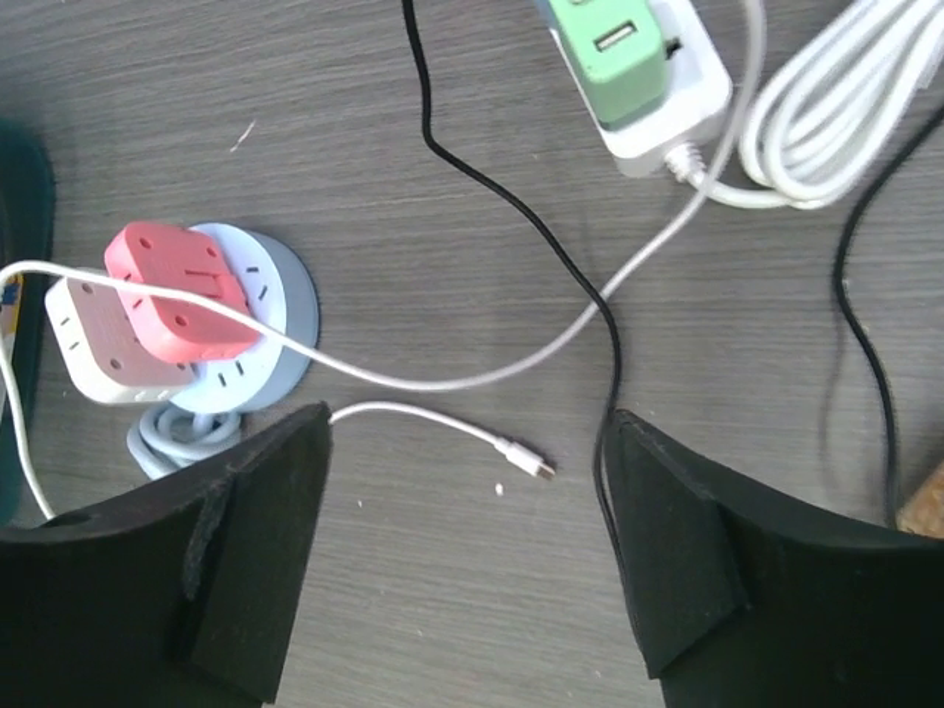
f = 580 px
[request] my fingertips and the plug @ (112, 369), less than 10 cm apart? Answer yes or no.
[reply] no
